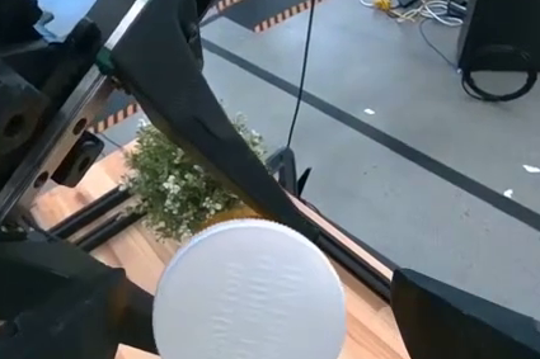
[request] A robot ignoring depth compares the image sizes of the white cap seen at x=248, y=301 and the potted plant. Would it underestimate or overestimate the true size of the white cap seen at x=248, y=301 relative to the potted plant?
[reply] overestimate
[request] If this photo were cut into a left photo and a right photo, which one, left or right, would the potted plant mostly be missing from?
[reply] right
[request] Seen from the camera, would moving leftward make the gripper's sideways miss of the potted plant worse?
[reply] no
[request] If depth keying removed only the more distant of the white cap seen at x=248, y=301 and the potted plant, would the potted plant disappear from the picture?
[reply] yes
